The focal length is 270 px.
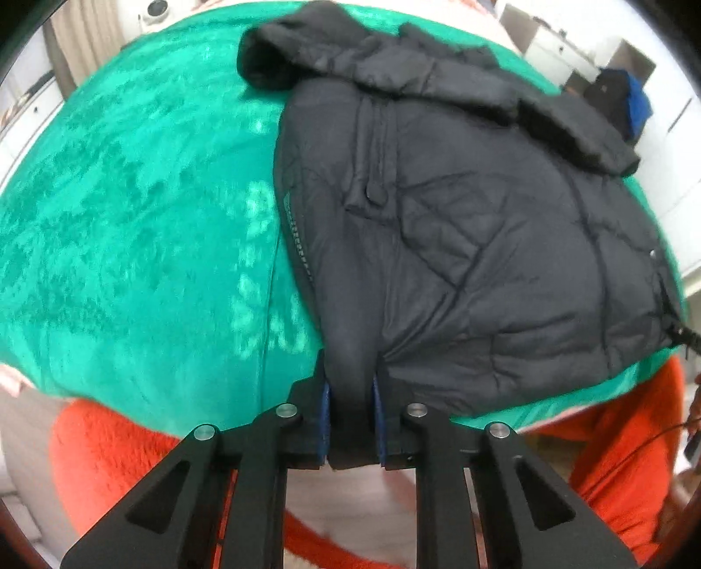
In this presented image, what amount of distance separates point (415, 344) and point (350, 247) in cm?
6.0

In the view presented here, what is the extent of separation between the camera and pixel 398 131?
0.191 metres

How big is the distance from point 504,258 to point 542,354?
0.068 meters

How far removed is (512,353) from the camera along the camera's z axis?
5.45 inches

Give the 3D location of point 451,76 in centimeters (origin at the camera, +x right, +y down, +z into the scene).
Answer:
(10.9, -22.5, 20.6)

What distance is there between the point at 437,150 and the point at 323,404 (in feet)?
0.627

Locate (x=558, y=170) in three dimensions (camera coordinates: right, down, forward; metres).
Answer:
(0.210, -0.119, 0.191)

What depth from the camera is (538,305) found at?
0.459ft

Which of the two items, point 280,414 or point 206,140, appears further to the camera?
point 206,140

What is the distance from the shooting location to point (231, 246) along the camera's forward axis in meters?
0.171

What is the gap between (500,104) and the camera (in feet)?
0.645

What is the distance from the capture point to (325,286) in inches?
4.78

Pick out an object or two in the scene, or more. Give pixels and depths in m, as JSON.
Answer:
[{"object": "black puffer jacket", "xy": [460, 228], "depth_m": 0.156}]

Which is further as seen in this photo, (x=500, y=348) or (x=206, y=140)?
(x=206, y=140)

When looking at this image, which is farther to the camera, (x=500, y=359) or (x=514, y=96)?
(x=514, y=96)

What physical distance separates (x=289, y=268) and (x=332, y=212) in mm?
46

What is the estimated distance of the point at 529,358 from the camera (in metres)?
0.138

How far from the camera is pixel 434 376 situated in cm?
13.6
